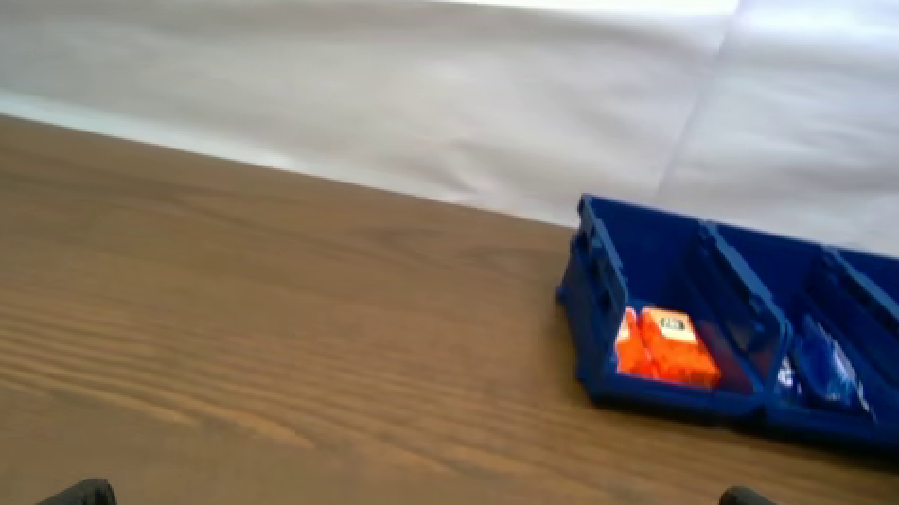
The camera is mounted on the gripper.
- is the tray @ x=597, y=305 left or right of the blue candy @ x=812, y=364 in this picture? Answer in JSON.
- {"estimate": "left"}
- How far should the orange candies @ x=667, y=341 move left/right, up/down and forward/back, in the camera's frame, to reach where the blue candy @ x=812, y=364 is? Report lengths in centimeters. Count right and down and forward as positive. Answer in JSON.
- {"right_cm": 9.8, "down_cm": 1.5, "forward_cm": 0.3}
